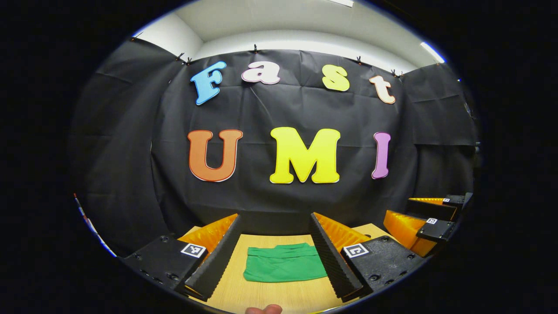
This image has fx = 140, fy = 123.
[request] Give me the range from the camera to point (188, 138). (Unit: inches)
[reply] 24.4
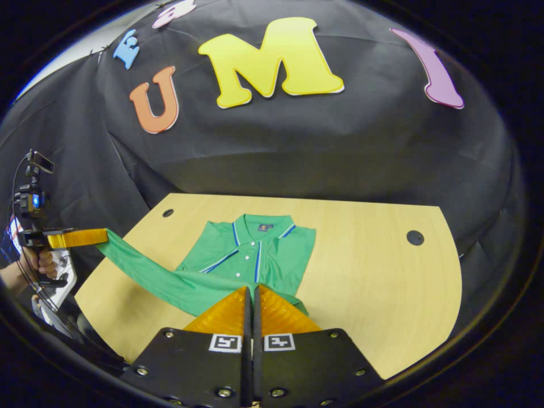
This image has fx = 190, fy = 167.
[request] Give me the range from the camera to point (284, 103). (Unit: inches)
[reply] 13.6
